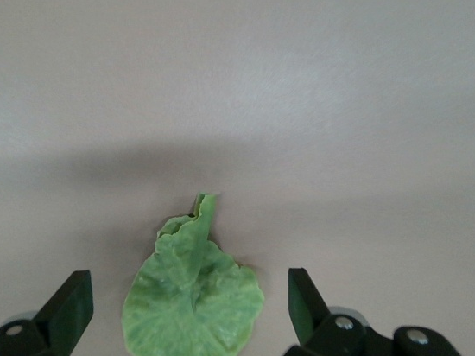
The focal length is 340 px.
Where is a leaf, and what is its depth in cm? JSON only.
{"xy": [194, 303], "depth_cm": 26.8}
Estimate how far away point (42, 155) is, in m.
0.260
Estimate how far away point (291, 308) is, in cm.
14.4
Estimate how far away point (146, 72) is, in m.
0.254
